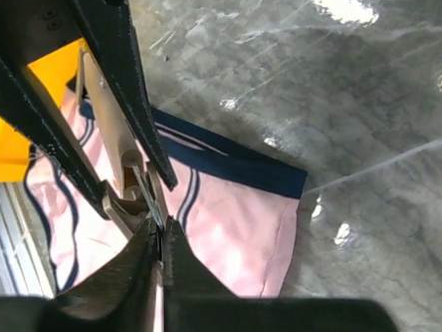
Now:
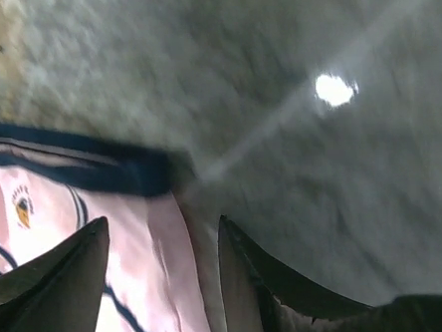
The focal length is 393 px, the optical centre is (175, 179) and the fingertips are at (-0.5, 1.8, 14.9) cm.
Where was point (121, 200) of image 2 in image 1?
[251, 192]
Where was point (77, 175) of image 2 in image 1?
[205, 162]
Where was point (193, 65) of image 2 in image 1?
[345, 113]
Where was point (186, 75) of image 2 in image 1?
[337, 117]
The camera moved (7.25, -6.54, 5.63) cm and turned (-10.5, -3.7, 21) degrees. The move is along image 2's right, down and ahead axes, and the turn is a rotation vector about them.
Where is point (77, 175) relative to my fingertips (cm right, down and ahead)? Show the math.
In image 1: (205, 162)
Lens distortion: small
With the camera's turn undone = (205, 162) rotated by (10.5, 3.7, -21) degrees = (210, 75)
Parallax in x = 210 − 77 = 133 px
Pixels from centre = 210 − 175 = 35 px
Depth = (focal length × move right − pixels from centre × move ahead) / parallax = (393 × 7.25 − 35 × 5.63) / 133 = (2849.25 − 197.05) / 133 = 2652.2 / 133 = 19.9 cm
Right of the camera = (x − centre x) × depth / focal length = (77 − 175) × 19.9 / 393 = -5.0 cm
Down from the camera = (y − centre y) × depth / focal length = (175 − 179) × 19.9 / 393 = -0.2 cm
From the fingertips = (right, down, depth) − fingertips = (-5.0, -0.2, 19.9) − (-0.5, 1.8, 14.9) = (-4.5, -2.0, 5.0) cm
Between the fingers? no
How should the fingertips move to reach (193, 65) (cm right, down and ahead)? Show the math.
In image 1: (345, 113)
Lens distortion: small
With the camera's turn undone = (345, 113) rotated by (10.5, 3.7, -21) degrees = (335, -34)
Parallax in x = 335 − 193 = 142 px
Pixels from centre = 335 − 175 = 160 px
Depth = (focal length × move right − pixels from centre × move ahead) / parallax = (393 × 7.25 − 160 × 5.63) / 142 = (2849.25 − 900.8) / 142 = 1948.45 / 142 = 13.7 cm
Right of the camera = (x − centre x) × depth / focal length = (193 − 175) × 13.7 / 393 = 0.6 cm
Down from the camera = (y − centre y) × depth / focal length = (65 − 179) × 13.7 / 393 = -4.0 cm
From the fingertips = (right, down, depth) − fingertips = (0.6, -4.0, 13.7) − (-0.5, 1.8, 14.9) = (1.1, -5.8, -1.2) cm
Between the fingers? no
